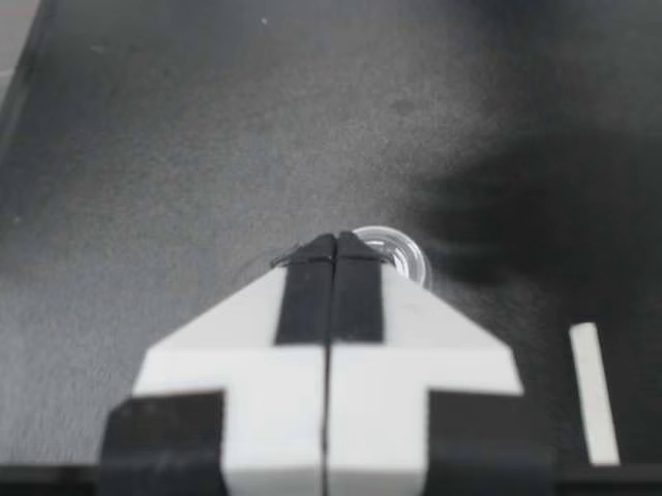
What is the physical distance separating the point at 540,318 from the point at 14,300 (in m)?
0.259

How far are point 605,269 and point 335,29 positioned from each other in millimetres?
210

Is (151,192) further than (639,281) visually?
Yes

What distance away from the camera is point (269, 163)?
346 mm

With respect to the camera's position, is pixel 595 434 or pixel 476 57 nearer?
pixel 595 434

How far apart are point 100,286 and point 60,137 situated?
11.7 cm

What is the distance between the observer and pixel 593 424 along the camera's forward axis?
0.822 ft

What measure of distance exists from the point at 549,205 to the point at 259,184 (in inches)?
5.63

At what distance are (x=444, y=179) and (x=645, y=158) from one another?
9.1 centimetres

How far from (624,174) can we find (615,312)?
6.9cm

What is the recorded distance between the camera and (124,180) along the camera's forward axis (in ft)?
1.191

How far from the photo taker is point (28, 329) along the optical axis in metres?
0.329

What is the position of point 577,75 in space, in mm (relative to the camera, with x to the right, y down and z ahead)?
(126, -91, 331)

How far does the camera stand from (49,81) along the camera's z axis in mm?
424

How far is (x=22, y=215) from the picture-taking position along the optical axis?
0.371 meters

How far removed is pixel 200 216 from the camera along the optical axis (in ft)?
1.108

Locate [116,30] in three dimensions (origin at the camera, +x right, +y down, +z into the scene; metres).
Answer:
(-0.140, -0.150, 0.434)

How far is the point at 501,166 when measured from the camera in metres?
0.315

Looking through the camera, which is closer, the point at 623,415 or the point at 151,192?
the point at 623,415

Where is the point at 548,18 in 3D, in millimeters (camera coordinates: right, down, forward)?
(119, -129, 354)

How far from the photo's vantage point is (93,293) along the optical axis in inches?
12.99
